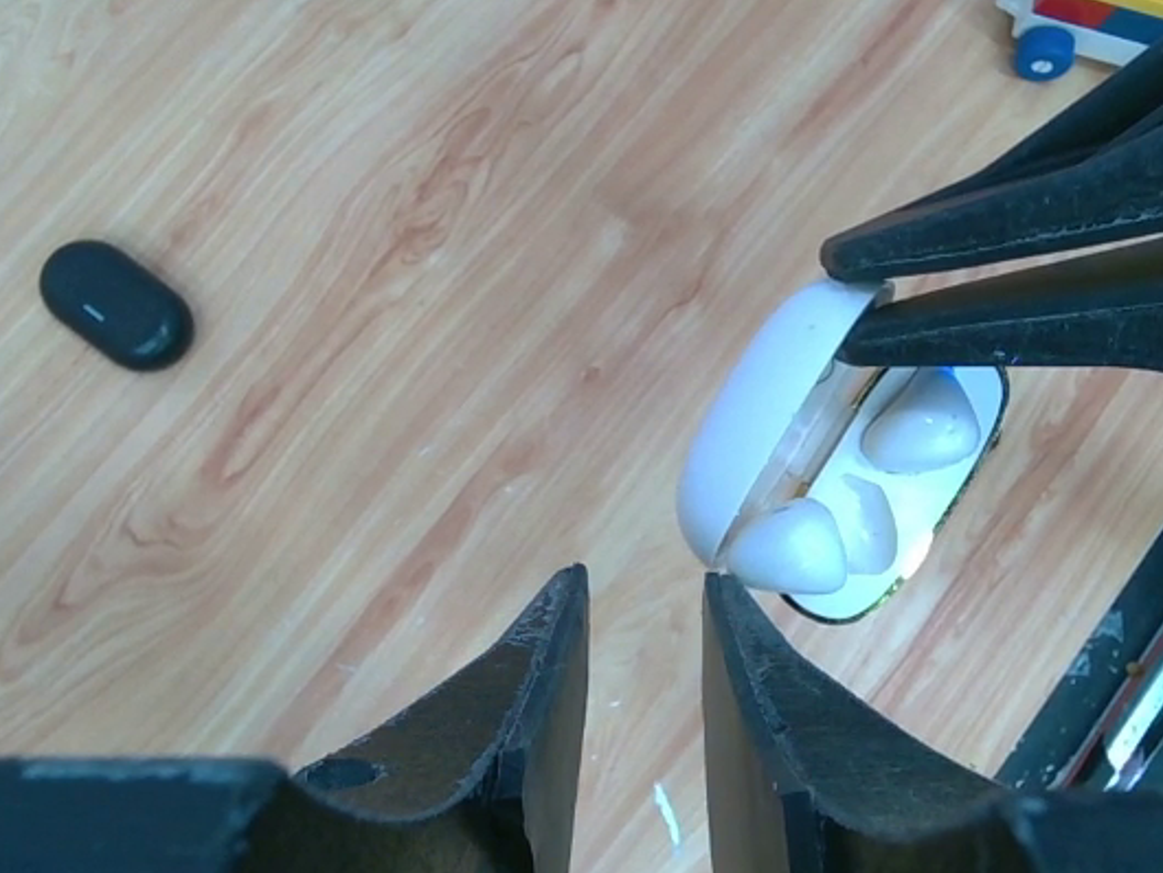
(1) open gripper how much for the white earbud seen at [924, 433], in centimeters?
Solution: 1.7 cm
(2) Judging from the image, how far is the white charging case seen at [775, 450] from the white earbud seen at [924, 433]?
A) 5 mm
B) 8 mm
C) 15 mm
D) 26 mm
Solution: D)
